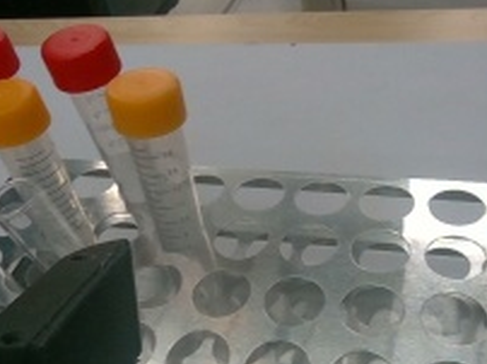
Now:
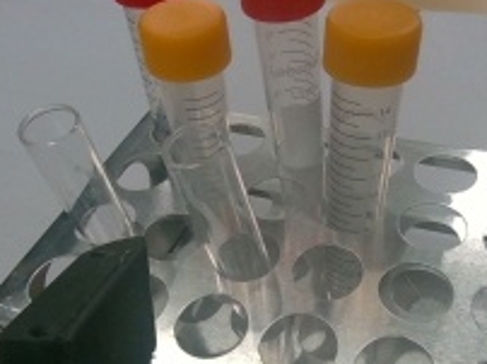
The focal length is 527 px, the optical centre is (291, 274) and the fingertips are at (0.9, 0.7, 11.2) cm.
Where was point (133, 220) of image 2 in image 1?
[1, 262]
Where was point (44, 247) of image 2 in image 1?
out of view
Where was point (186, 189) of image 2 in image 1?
[28, 233]
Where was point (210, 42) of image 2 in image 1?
[26, 113]
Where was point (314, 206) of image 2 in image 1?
[154, 233]
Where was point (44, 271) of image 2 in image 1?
out of view
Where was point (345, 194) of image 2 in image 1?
[163, 221]
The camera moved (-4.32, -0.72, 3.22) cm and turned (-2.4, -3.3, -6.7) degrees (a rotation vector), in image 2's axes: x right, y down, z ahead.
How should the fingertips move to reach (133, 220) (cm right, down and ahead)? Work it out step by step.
Same point in image 1: (1, 262)
Lens distortion: small
Without the rotation = (1, 262) rotated by (2.4, 3.3, 6.7) degrees = (43, 209)
Disparity in x = 43 - 133 = -90 px
Pixels from centre = 43 - 291 = -248 px
Depth = (focal length × move right - pixels from centre × move ahead) / disparity = (527 × (-4.32) - (-248) × 3.22) / (-90) = (-2276.64 - (-798.56)) / (-90) = -1478.08 / (-90) = 16.4 cm
Right of the camera = (x - centre x) × depth / focal length = (133 - 291) × 16.4 / 527 = -4.9 cm
Down from the camera = (y - centre y) × depth / focal length = (220 - 274) × 16.4 / 527 = -1.7 cm
Offset = (right, down, depth) - fingertips = (-4.9, -1.7, 16.4) - (0.9, 0.7, 11.2) = (-5.8, -2.4, 5.2) cm
Is that point where the fingertips would close? no
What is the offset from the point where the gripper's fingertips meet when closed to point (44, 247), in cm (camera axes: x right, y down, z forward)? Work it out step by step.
Same point in image 1: out of view, so can't triangulate
Depth by eye ≈ 15.4 cm
Right of the camera = (x - centre x) × depth / focal length = (44 - 291) × 15.4 / 527 = -7.2 cm
Down from the camera = (y - centre y) × depth / focal length = (247 - 274) × 15.4 / 527 = -0.8 cm
Offset = (right, down, depth) - fingertips = (-7.2, -0.8, 15.4) - (0.9, 0.7, 11.2) = (-8.1, -1.5, 4.2) cm
Is that point where the fingertips would close? no
